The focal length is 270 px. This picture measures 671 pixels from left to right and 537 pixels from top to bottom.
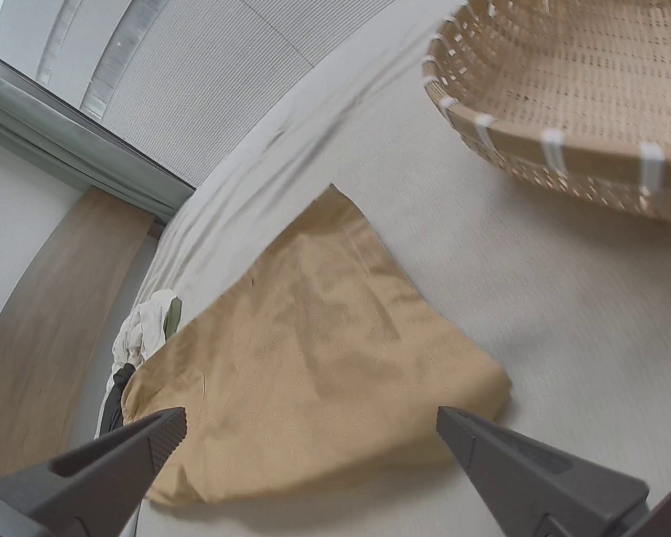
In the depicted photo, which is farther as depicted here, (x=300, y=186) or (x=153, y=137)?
(x=153, y=137)

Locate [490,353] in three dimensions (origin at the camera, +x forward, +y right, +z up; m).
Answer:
(0.125, 0.079, -0.042)

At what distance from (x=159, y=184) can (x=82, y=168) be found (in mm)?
399

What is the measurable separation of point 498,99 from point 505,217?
111mm

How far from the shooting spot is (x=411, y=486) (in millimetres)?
116

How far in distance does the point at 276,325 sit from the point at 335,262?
6.9 cm

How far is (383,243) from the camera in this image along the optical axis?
215mm

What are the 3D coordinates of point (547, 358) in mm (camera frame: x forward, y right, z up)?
(104, 99, -40)

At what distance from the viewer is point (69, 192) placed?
938 millimetres

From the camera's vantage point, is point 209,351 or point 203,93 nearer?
point 209,351

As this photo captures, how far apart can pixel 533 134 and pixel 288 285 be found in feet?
0.640

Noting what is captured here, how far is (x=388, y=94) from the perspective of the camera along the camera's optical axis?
1.104 ft

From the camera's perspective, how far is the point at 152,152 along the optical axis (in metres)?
1.074

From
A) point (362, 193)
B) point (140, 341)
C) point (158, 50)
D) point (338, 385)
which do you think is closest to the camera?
point (338, 385)

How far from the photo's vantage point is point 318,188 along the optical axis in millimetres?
334

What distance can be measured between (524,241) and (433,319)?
2.69 inches

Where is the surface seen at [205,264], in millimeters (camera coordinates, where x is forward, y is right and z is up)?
(504, -257, 8)

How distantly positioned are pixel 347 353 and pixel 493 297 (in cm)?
8.7

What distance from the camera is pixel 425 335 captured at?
0.463 ft

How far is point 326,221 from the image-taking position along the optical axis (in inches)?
9.66

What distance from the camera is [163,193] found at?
45.61 inches

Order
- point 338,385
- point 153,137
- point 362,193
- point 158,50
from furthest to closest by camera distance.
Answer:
point 153,137 > point 158,50 > point 362,193 > point 338,385
